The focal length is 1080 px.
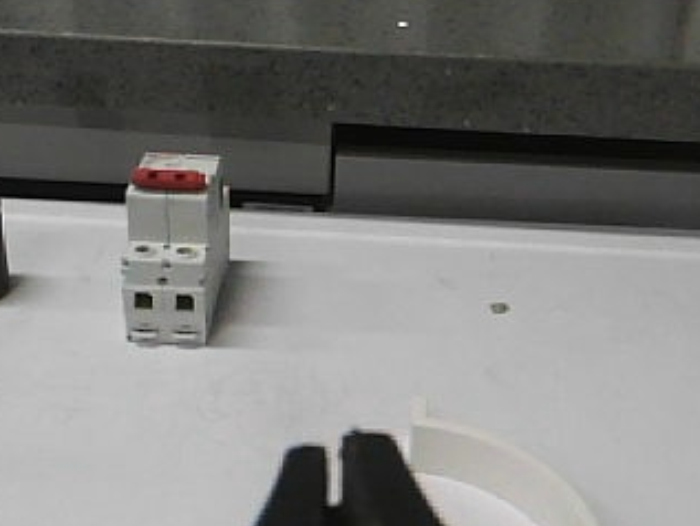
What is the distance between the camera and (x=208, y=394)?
1.469 ft

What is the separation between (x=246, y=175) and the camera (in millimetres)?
593

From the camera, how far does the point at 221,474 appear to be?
405 mm

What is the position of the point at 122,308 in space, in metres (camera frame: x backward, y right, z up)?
(-0.504, -0.106, -0.021)

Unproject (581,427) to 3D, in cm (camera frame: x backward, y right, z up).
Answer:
(-43.8, 9.2, -6.5)

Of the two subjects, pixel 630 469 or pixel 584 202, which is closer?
pixel 630 469

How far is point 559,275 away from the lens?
0.546 meters

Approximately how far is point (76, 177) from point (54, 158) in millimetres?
16

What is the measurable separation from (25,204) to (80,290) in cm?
10.3

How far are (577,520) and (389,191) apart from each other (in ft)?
0.869

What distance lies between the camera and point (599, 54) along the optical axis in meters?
0.545

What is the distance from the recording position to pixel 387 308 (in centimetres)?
51.2

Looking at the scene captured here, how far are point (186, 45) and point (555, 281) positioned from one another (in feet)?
0.718

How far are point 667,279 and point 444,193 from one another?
0.408 feet

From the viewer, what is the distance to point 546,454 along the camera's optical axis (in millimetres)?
422

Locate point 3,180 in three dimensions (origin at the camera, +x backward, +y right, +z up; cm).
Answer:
(-59.7, -19.1, 4.6)

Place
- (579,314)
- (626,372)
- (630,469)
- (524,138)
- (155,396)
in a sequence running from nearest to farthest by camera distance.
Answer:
(630,469) < (155,396) < (626,372) < (579,314) < (524,138)

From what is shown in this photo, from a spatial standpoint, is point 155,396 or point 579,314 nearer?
point 155,396

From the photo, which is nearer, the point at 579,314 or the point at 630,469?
the point at 630,469

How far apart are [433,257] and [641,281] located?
0.103 m

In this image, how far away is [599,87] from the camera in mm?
537

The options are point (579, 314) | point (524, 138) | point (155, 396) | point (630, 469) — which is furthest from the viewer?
point (524, 138)

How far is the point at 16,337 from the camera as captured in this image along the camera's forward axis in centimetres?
48.0
